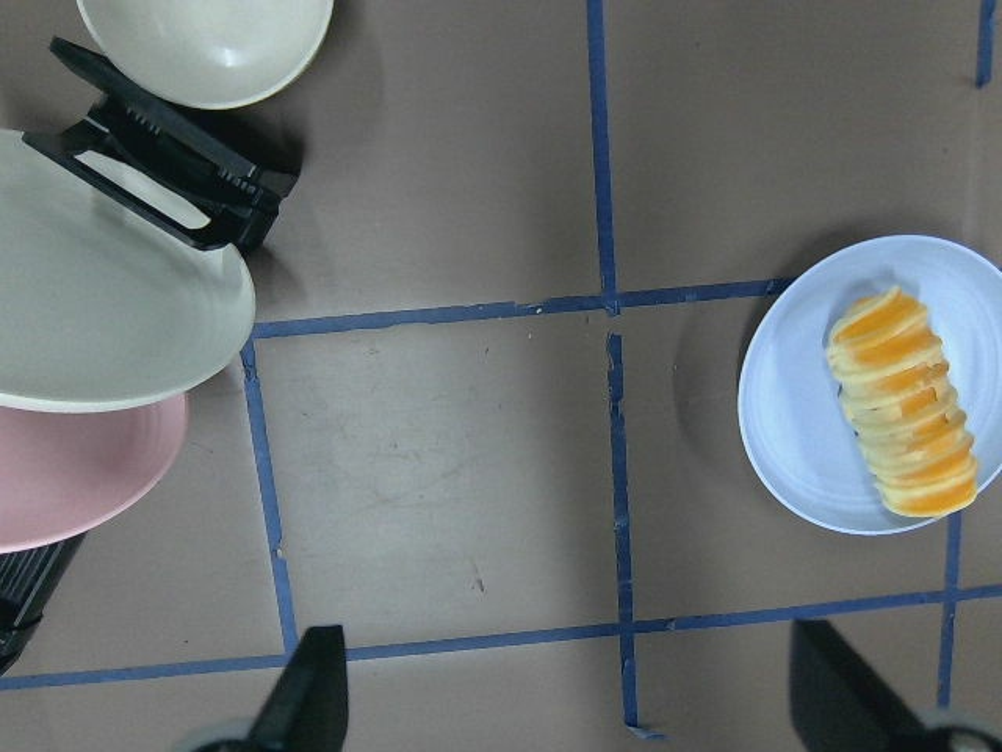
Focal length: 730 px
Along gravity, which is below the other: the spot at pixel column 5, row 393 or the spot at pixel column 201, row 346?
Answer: spot at pixel column 201, row 346
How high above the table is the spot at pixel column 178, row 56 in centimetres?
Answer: 2.6
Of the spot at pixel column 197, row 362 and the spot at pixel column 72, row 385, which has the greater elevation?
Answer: spot at pixel column 72, row 385
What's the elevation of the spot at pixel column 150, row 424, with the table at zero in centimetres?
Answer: 6.7
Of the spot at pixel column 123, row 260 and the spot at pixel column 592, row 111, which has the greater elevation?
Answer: spot at pixel column 123, row 260
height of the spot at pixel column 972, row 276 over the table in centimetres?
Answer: 1.8
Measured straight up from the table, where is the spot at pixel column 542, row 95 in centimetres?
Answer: 0.0
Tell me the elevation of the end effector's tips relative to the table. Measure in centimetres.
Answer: 33.1
